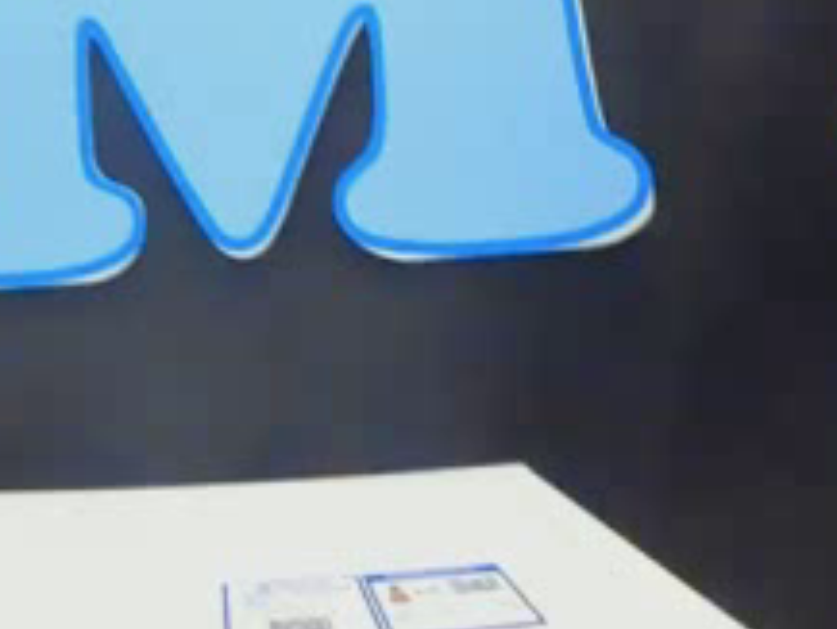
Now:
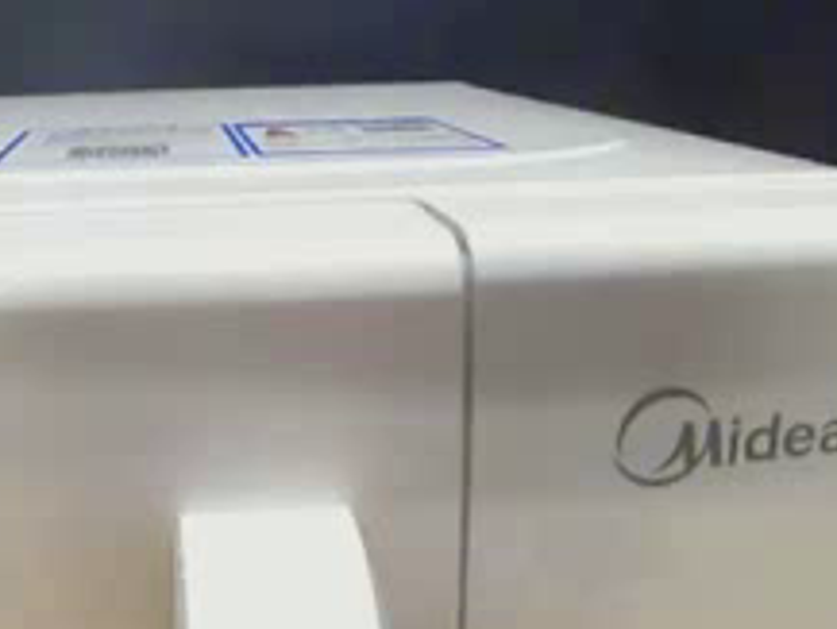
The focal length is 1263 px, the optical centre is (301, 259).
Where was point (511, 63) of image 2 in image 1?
[561, 446]
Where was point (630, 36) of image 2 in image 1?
[662, 393]
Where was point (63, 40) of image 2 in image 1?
[207, 419]
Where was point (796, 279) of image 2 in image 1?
out of view
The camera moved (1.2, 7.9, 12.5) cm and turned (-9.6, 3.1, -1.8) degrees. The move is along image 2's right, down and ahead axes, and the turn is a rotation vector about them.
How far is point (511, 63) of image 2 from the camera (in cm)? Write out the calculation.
Same point in image 1: (561, 446)
Lens distortion: too large to triangulate
Estimated depth ≈ 47.1 cm
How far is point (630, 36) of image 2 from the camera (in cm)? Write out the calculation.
Same point in image 1: (662, 393)
Lens distortion: too large to triangulate
Estimated depth ≈ 47.4 cm
